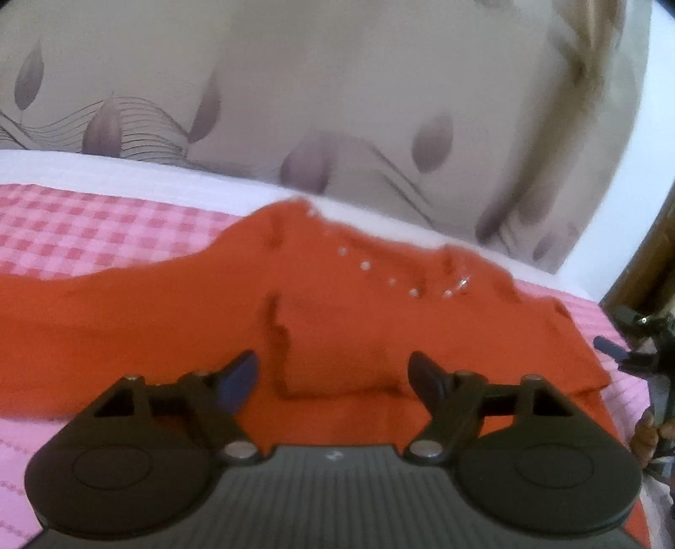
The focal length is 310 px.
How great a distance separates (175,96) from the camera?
23.8 centimetres

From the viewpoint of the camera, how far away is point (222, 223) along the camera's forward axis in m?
0.240

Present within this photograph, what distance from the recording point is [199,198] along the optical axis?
254 millimetres

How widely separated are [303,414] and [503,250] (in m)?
0.431

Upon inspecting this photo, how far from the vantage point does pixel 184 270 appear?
0.166 meters

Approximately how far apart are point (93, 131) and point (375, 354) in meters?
0.360

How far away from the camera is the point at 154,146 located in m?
0.266

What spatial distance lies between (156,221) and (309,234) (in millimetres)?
126

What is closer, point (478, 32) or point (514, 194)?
point (478, 32)

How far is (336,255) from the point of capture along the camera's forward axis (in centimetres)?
25.1

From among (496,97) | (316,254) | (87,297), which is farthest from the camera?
(496,97)

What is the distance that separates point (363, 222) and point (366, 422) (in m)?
0.235

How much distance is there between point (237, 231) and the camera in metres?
0.216

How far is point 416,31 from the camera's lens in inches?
9.51

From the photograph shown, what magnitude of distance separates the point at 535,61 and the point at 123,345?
495mm

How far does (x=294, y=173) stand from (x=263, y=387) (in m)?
0.252

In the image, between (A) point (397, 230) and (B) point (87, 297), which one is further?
(A) point (397, 230)

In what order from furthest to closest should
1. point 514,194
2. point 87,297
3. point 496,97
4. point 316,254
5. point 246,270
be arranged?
point 514,194, point 496,97, point 316,254, point 246,270, point 87,297

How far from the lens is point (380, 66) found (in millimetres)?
265

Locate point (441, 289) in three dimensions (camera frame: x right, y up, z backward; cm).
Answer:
(9.5, -1.0, -27.4)

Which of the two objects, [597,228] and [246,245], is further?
[597,228]

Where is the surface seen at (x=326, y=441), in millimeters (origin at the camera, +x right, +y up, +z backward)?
(-5, -76, -131)

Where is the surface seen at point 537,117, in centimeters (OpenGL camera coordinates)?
(27.6, 22.3, -32.0)
